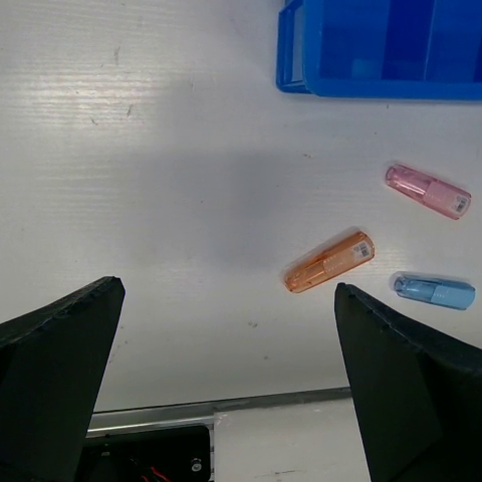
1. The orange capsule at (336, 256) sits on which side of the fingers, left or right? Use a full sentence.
The orange capsule at (336, 256) is positioned to the gripper's right.
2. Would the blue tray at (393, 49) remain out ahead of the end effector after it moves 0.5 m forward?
No.
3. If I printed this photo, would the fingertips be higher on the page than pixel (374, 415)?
Yes.
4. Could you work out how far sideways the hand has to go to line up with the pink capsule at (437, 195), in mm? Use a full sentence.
To be in line with the pink capsule at (437, 195), the fingertips should slide 176 mm to the right.
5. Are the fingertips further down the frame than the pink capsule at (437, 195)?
Yes.
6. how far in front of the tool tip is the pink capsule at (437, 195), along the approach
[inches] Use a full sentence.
Counting only the direction the gripper points, the pink capsule at (437, 195) is ahead of the jaw tips by 6.8 in.
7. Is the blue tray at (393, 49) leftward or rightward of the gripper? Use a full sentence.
The lateral correction needed for the blue tray at (393, 49) is to the right.
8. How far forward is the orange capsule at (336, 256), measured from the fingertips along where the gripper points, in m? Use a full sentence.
Measured along the approach axis, the fingertips are short of the orange capsule at (336, 256) by 0.132 m.
